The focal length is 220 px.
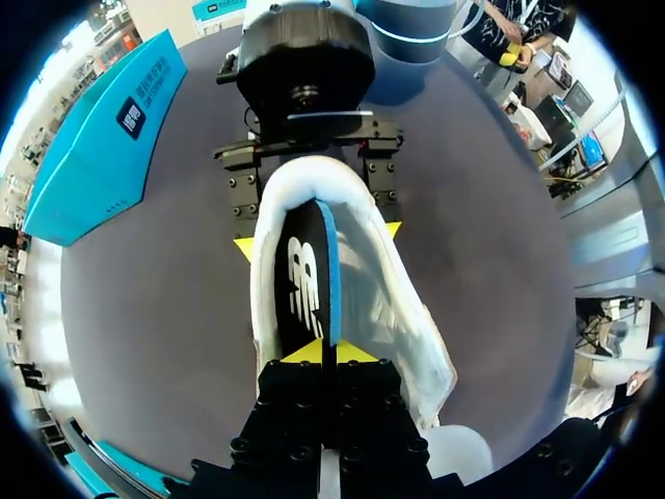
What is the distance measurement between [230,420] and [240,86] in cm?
27.2

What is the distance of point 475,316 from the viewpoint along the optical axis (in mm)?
189

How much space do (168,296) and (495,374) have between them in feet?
1.241

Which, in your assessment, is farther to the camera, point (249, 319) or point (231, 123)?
point (231, 123)

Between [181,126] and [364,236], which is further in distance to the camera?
[181,126]

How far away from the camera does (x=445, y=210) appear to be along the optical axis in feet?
0.697

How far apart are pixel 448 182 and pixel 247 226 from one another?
219mm

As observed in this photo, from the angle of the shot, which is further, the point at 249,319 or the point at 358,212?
the point at 249,319

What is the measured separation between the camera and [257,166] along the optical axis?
0.141 metres

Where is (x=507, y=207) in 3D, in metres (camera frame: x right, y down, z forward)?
(0.236, -0.064, 0.218)

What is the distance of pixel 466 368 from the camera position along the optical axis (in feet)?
0.583

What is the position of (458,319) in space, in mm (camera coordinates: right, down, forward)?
(130, 65, 189)

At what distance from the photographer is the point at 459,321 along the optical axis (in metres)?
0.188

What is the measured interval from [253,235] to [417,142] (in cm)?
22.1

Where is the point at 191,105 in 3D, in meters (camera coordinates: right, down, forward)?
(-0.229, -0.247, 0.245)

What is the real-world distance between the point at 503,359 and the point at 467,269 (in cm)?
12.6

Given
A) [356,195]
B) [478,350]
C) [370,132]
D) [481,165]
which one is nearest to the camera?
[356,195]

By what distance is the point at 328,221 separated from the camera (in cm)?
10.1

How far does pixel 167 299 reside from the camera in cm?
18.5

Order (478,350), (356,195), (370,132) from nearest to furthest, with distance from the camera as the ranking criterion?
(356,195) → (370,132) → (478,350)

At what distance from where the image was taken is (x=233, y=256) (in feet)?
0.646

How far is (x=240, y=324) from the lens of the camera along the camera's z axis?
0.184 m

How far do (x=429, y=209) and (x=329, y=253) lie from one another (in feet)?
0.527
